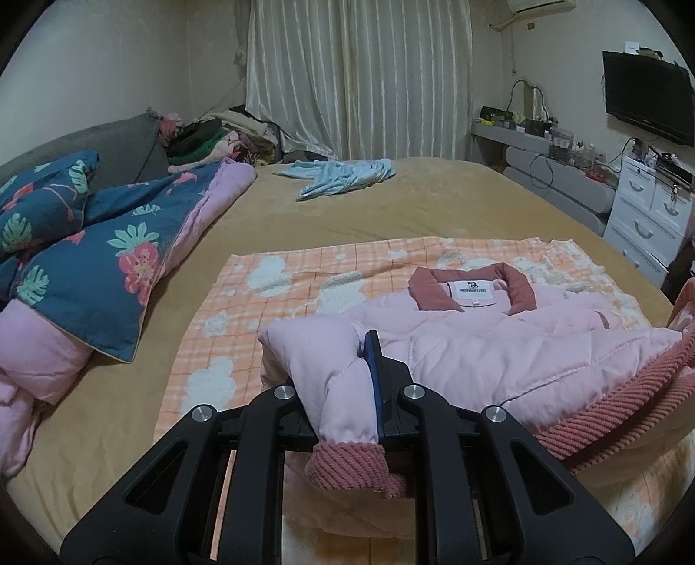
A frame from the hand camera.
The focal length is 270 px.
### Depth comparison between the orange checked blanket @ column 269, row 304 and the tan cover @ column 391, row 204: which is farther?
tan cover

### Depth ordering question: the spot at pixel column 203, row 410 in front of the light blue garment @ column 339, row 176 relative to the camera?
yes

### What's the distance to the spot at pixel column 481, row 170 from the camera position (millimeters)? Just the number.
1289

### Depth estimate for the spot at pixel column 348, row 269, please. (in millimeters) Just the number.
547

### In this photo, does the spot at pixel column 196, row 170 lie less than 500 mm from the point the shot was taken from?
no

